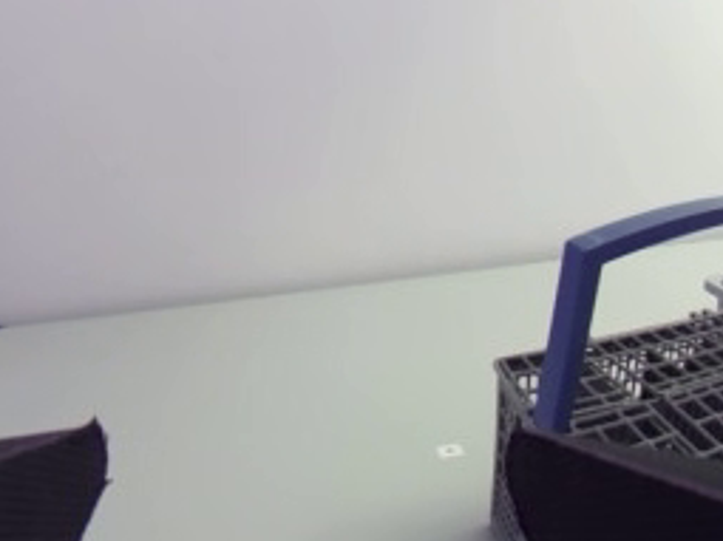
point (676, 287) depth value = 73.9 centimeters.
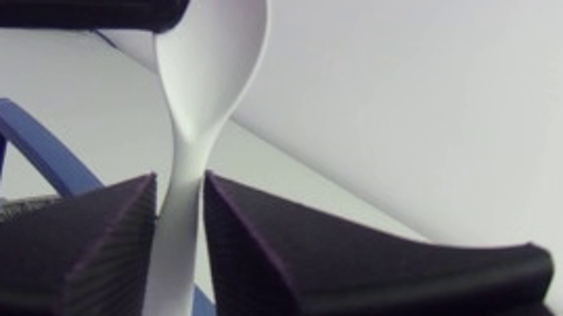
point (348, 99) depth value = 73.7 centimeters.
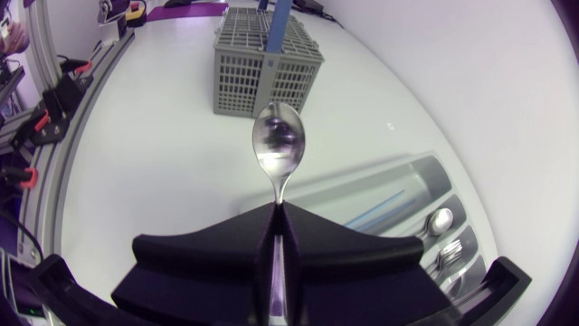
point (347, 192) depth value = 25.9 centimeters.
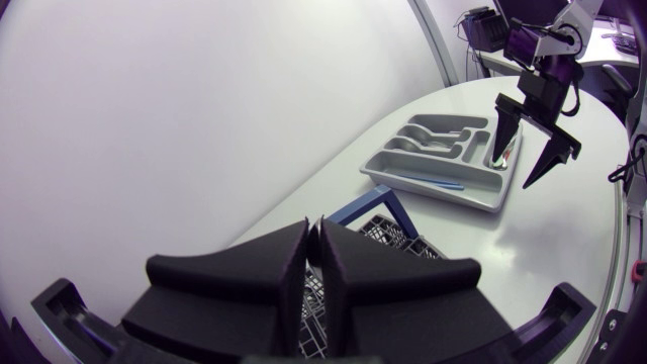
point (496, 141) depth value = 25.7 centimeters.
